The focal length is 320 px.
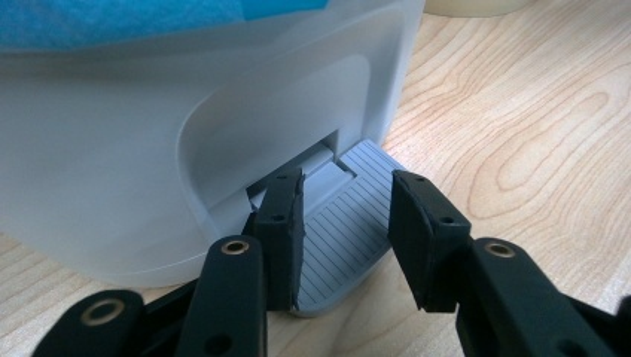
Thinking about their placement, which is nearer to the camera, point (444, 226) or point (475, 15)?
point (444, 226)

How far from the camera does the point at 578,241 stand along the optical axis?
123 mm

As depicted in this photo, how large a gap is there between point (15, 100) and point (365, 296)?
10.0 cm

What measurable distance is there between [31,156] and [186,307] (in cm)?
3.8

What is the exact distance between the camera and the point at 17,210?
0.186 ft

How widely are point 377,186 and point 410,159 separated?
1.89 inches

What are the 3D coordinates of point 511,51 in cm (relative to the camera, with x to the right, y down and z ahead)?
(12.6, -8.2, 20.7)

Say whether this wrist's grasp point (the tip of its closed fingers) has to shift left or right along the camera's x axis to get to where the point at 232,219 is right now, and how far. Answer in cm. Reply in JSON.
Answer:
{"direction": "left", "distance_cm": 3.2}

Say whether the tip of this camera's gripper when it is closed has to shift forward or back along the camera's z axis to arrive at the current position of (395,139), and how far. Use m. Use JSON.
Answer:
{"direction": "forward", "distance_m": 0.046}

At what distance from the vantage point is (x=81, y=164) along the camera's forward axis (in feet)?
0.166

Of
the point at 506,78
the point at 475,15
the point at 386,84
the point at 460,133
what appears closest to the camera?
the point at 386,84

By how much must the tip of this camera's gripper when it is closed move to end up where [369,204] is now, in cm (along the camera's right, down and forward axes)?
(0.8, 0.1, -0.8)

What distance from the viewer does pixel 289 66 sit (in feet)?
0.214

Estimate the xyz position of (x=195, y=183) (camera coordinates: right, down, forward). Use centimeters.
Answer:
(-2.5, 0.1, 6.8)

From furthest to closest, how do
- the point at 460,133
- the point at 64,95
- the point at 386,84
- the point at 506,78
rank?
the point at 506,78 → the point at 460,133 → the point at 386,84 → the point at 64,95

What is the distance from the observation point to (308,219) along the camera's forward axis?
0.334 feet

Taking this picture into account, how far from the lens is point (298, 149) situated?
0.093 m

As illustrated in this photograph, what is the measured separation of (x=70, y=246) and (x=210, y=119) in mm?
43

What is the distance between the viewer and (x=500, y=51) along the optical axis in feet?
0.680

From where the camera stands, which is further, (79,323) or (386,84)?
(386,84)

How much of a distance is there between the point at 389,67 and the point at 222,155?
0.178 ft

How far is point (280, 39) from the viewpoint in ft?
0.189

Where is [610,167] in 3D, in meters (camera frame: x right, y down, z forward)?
(0.134, -0.005, 0.145)

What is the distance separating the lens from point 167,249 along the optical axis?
77 millimetres

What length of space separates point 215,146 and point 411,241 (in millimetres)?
52

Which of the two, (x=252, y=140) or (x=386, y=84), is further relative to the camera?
(x=386, y=84)

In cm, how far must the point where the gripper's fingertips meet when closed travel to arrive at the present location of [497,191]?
7.3
